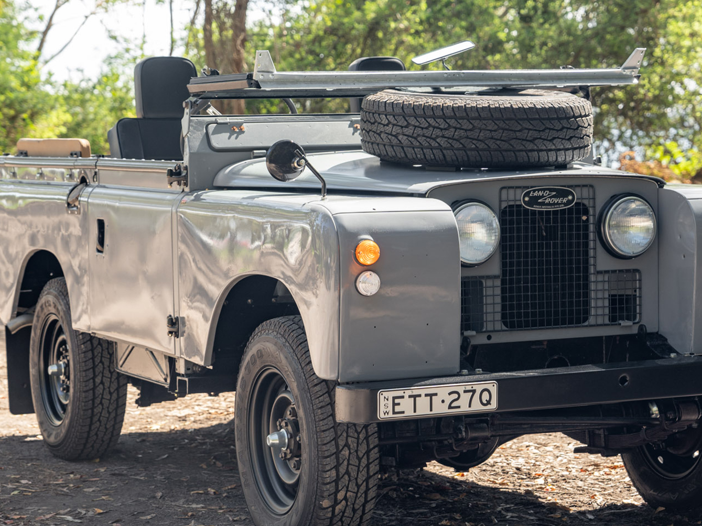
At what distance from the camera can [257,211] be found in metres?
4.47

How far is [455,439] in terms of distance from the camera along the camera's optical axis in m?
4.24

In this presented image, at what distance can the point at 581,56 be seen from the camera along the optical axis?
17928 mm

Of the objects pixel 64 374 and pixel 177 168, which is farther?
pixel 64 374

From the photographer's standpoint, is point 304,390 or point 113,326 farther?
point 113,326

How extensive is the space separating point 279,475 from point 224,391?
76 cm

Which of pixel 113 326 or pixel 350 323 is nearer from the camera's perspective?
pixel 350 323

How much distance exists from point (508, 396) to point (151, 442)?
3.53m

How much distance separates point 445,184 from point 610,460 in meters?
2.55

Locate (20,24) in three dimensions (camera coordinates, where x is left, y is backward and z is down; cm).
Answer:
(627, -2179, -453)

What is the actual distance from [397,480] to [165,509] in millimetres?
1194

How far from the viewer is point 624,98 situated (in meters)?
18.7

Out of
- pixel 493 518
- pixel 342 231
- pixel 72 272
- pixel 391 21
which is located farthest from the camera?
pixel 391 21

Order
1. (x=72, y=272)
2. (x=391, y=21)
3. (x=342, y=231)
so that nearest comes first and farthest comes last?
1. (x=342, y=231)
2. (x=72, y=272)
3. (x=391, y=21)

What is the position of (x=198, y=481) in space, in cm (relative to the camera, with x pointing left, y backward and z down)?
(79, -592, 115)

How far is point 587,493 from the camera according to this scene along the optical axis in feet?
17.9

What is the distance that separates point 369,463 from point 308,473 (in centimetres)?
23

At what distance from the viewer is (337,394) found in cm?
389

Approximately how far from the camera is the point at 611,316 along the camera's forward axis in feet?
15.1

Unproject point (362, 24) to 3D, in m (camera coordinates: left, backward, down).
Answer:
(-0.17, -17.54, -3.71)

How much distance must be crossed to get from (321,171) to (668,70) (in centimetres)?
1373

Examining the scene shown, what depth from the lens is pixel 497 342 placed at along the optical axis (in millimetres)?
4392

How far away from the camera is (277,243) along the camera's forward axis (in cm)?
429
